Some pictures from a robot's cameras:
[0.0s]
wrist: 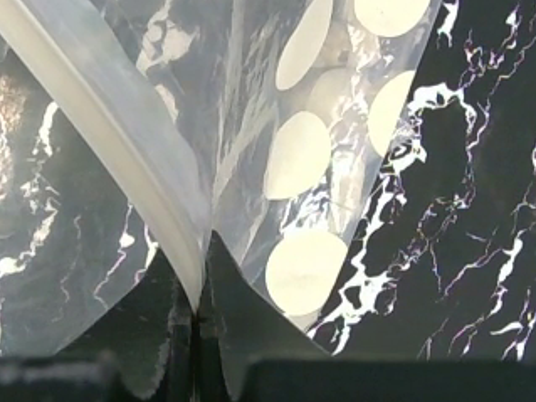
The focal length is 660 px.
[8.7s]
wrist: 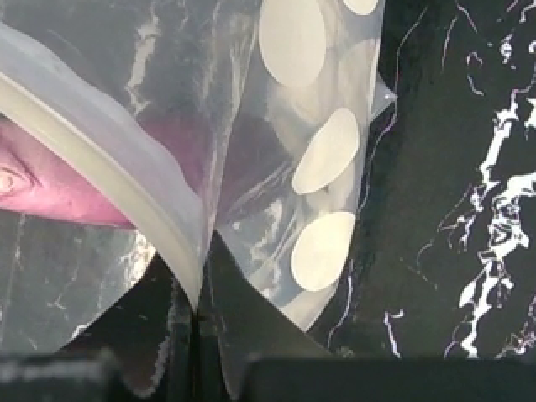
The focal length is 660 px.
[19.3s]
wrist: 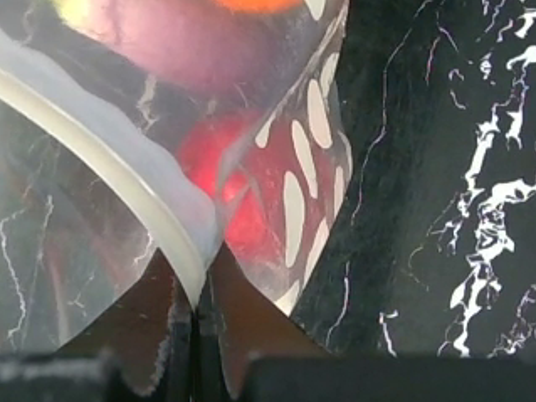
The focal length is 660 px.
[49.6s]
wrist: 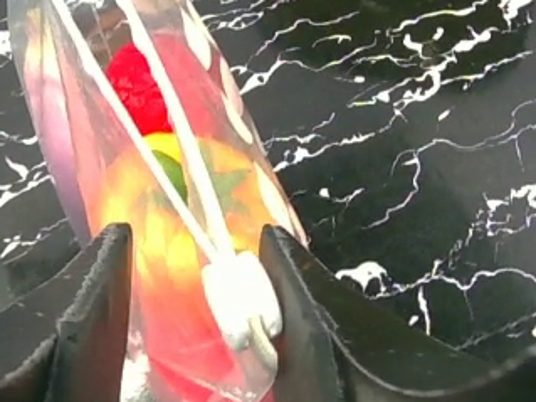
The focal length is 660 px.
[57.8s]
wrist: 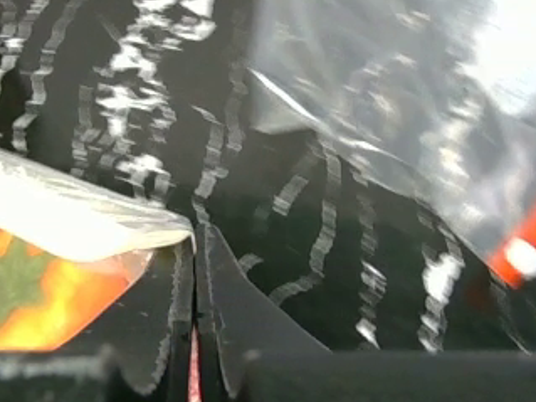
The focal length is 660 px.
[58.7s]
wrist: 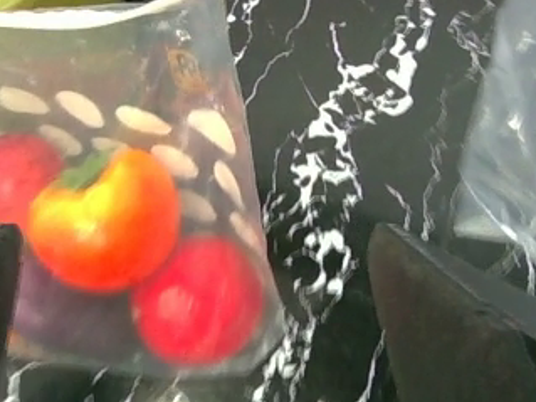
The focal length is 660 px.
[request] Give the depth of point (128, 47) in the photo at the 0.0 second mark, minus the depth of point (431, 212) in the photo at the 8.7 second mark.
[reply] -0.093 m
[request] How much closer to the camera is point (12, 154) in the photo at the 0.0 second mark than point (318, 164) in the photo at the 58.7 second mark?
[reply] 0.182 m
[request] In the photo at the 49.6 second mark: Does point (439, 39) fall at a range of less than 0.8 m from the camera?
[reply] yep
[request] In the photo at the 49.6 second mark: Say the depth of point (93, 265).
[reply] approx. 0.116 m
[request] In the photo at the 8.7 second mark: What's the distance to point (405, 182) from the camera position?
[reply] approx. 0.357 m
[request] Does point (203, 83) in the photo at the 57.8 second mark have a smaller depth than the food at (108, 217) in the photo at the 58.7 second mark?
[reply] nope
